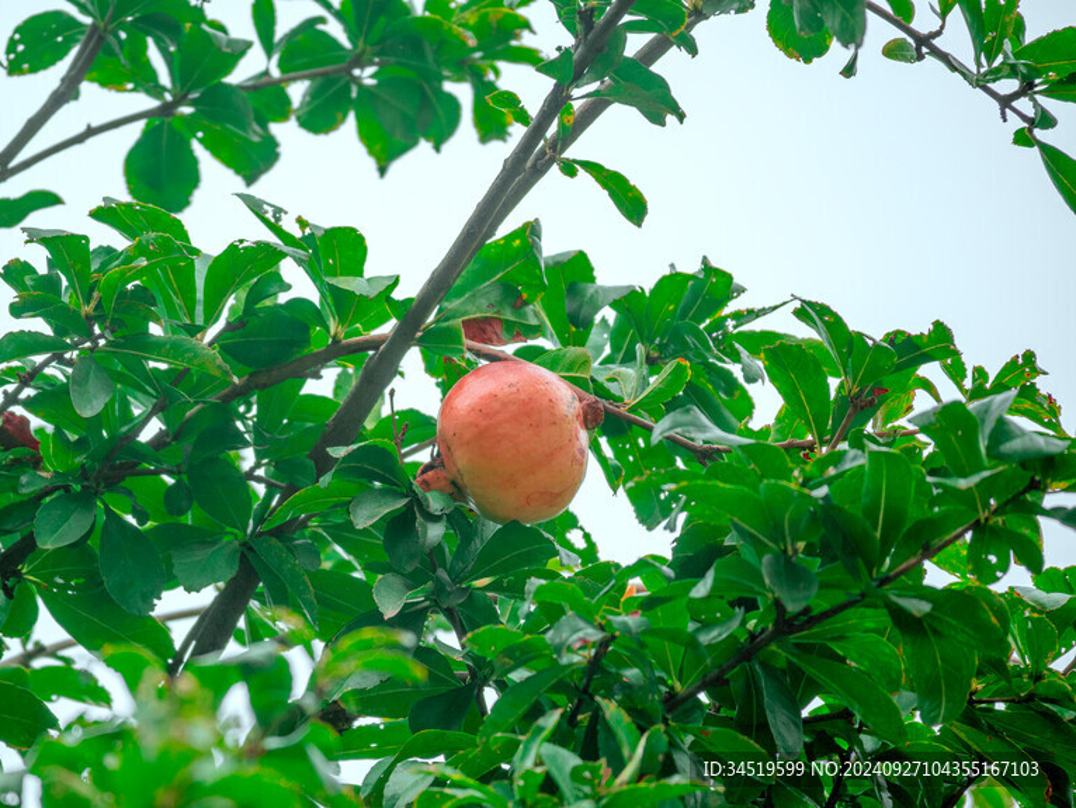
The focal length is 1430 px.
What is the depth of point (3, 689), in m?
0.692
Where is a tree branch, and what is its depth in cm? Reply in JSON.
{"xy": [830, 610], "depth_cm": 56.4}
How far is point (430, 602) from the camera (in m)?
0.679
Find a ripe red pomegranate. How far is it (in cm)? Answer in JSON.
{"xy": [513, 441], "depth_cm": 64.3}
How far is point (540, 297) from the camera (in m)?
0.732
